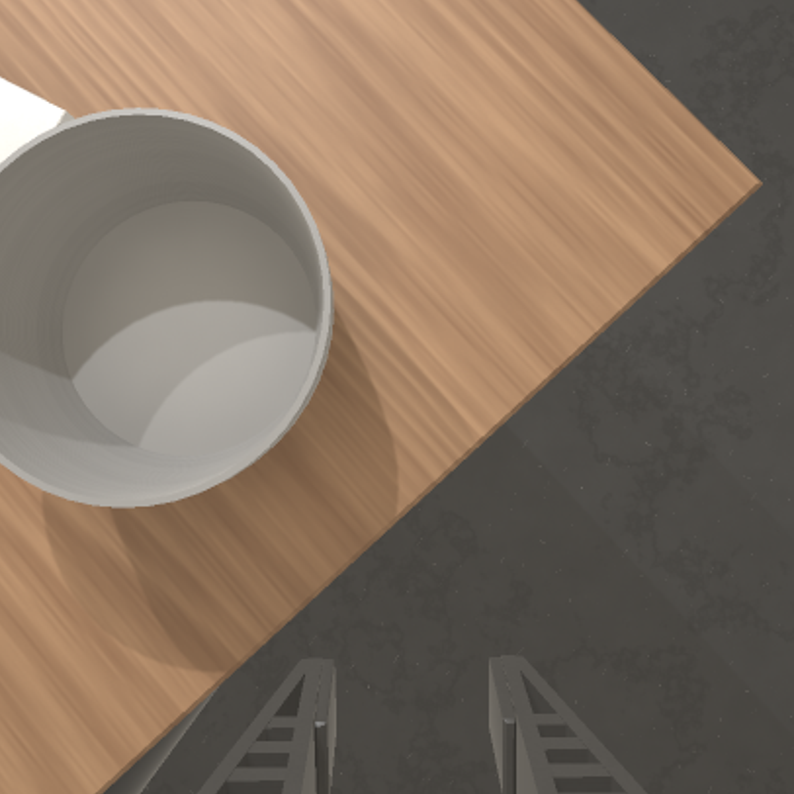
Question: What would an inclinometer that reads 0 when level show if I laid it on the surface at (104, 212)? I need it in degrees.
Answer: 75°

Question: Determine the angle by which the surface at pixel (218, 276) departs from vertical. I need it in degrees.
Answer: 90°

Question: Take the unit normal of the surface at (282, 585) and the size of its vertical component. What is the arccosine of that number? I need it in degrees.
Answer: 0°

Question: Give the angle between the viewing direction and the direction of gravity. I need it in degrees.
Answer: 2°

